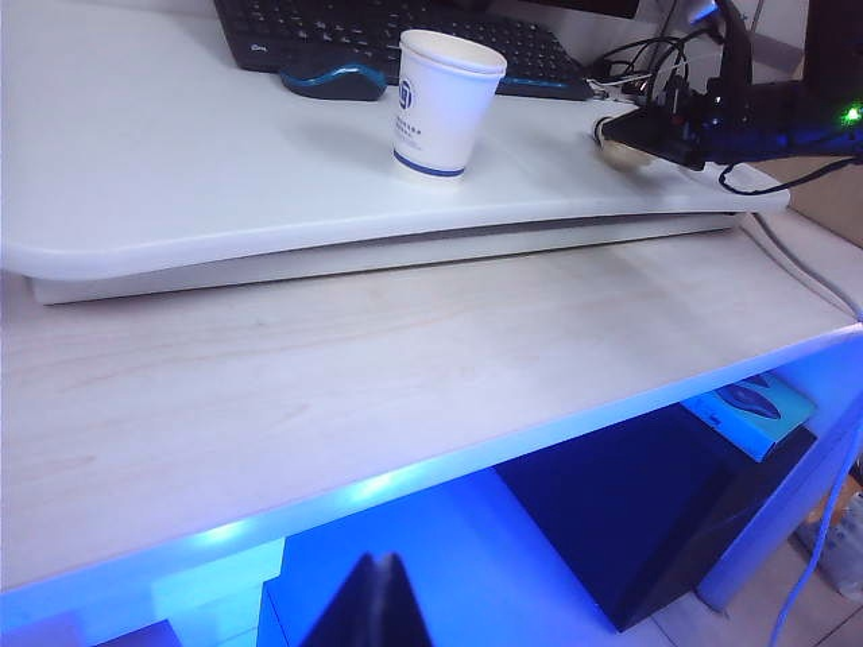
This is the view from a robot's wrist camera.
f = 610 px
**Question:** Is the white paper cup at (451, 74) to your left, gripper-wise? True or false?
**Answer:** False.

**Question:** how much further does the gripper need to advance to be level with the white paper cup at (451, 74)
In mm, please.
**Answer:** 354 mm from the fingertips.

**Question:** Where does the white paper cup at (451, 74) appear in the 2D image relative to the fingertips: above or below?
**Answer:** In the 2D image, the white paper cup at (451, 74) is above the fingertips.

